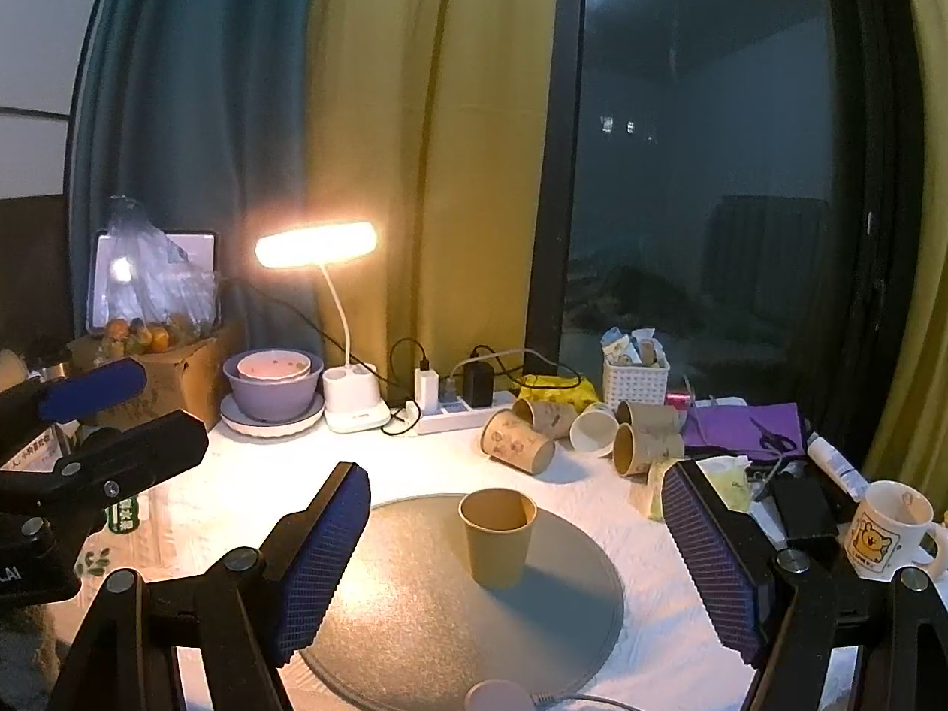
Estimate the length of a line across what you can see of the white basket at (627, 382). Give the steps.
Physical size ≈ 10.4 cm
Opposite edges: (602, 384), (666, 390)
Size in pixels = sqrt((666 - 602)^2 + (390 - 384)^2) = 64 px
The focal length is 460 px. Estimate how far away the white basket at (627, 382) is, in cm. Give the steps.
Distance from the camera = focal length * physical size / size in pixels = 460 * 10.4 / 64 = 74.8 cm
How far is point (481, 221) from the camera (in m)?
0.69
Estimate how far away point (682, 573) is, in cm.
41.2
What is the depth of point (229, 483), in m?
0.48
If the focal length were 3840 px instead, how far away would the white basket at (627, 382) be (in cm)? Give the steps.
Distance from the camera = focal length * physical size / size in pixels = 3840 * 10.4 / 64 = 624.0 cm
